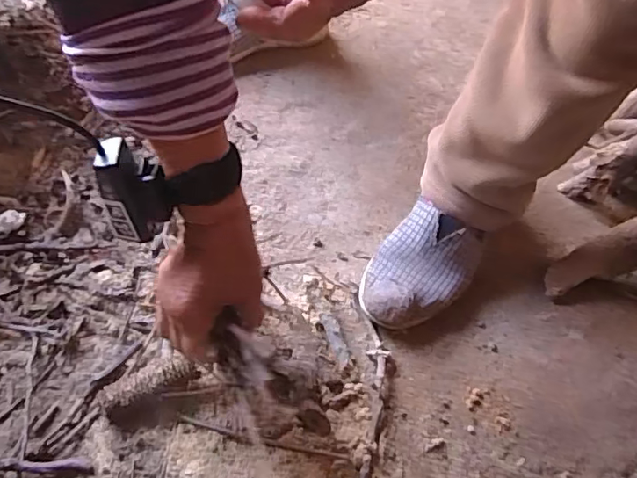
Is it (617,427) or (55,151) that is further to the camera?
(55,151)

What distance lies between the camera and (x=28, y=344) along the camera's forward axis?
484 millimetres

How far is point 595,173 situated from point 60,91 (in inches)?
25.00

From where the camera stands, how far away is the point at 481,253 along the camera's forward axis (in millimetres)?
562

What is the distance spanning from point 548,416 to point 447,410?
90 mm

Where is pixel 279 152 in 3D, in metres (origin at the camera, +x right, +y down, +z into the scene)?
(-0.044, -0.100, 0.645)

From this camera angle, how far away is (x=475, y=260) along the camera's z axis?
55.9 centimetres

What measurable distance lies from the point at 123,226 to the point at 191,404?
6.50 inches

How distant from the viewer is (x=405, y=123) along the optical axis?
0.70 metres

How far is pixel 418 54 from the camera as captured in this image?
0.79 m

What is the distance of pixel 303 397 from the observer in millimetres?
457

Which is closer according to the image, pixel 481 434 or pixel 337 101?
pixel 481 434

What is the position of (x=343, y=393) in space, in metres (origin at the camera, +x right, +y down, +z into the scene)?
(0.022, 0.135, 0.474)

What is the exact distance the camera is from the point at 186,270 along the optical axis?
0.40 meters

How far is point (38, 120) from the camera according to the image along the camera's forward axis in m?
0.65

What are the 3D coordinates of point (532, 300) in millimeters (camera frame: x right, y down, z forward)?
(219, 63, 557)

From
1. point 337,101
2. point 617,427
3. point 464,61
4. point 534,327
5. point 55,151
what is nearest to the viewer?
point 617,427

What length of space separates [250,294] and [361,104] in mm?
390

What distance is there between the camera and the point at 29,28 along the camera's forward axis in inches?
28.49

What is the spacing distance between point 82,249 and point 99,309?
0.07 meters

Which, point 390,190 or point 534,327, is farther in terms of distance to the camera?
point 390,190

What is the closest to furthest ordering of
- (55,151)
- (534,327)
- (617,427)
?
1. (617,427)
2. (534,327)
3. (55,151)

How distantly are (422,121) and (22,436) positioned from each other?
55.1 centimetres
